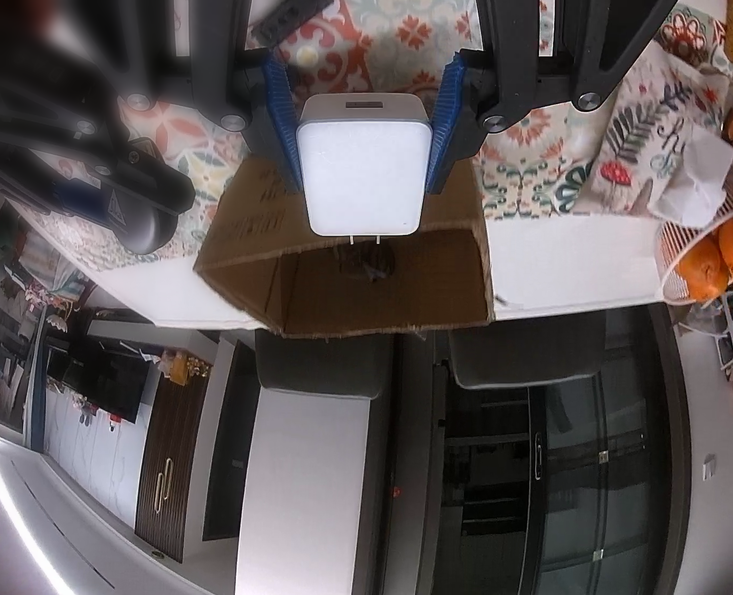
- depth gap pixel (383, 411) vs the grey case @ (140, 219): 129.9 cm.
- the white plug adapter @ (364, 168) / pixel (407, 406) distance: 161.5 cm.
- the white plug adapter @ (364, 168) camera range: 10.2 cm.
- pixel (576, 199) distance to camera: 30.1 cm.
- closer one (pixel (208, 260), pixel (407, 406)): Pixel (208, 260).
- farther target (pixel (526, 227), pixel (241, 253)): Pixel (526, 227).
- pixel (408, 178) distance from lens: 10.5 cm.
